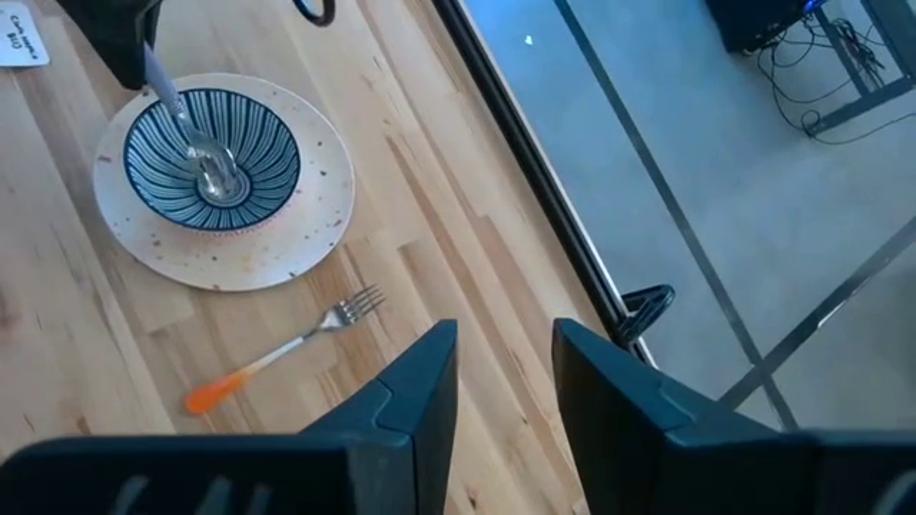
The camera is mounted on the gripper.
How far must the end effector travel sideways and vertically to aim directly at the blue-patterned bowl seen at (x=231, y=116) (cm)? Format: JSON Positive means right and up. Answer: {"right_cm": -20.7, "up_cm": 3.2}
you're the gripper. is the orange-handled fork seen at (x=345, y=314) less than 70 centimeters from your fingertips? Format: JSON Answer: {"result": true}
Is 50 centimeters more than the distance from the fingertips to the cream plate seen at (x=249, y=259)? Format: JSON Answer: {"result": true}
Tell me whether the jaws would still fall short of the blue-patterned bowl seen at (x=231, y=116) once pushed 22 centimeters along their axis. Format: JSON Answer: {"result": true}
